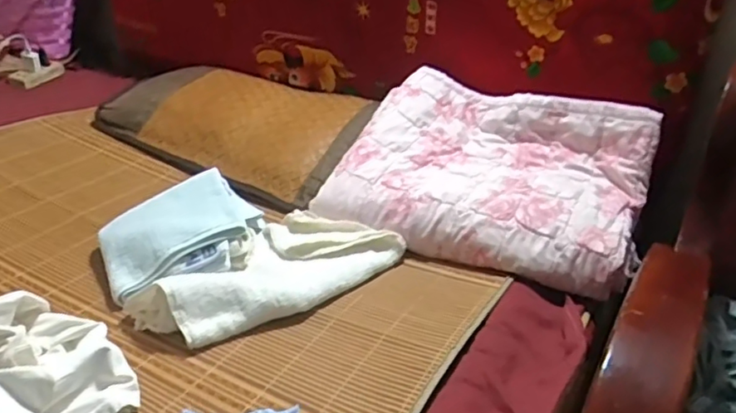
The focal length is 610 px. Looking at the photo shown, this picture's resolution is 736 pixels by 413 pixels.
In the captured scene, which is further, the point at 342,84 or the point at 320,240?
the point at 342,84

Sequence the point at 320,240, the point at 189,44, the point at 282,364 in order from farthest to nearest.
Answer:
the point at 189,44 → the point at 320,240 → the point at 282,364

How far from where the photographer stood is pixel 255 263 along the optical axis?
0.80m

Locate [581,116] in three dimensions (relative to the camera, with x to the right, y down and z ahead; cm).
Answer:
(33.3, -14.1, 94.7)

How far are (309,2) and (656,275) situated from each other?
33.72 inches

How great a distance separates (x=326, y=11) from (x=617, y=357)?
0.90 m

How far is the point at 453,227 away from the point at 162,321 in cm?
39.5

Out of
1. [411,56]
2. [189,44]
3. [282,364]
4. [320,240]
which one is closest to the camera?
[282,364]

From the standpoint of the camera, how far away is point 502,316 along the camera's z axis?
729 millimetres

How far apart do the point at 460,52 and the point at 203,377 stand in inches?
28.47

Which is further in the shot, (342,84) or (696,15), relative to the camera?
(342,84)

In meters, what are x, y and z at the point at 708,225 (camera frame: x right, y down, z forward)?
(0.532, 0.031, 0.949)

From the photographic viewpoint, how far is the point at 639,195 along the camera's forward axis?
2.866 feet

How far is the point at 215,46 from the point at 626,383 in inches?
45.30

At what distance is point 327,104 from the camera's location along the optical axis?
1.17 meters

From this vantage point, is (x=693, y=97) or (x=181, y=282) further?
(x=693, y=97)

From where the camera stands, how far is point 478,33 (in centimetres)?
105.3

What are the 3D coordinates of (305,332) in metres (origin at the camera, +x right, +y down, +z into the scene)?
(-0.073, 0.148, 0.709)

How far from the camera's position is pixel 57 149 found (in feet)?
3.70

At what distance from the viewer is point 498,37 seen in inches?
40.68

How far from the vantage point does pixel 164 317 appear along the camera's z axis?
2.302ft

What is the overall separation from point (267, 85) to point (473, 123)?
0.45 metres

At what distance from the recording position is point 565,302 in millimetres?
780
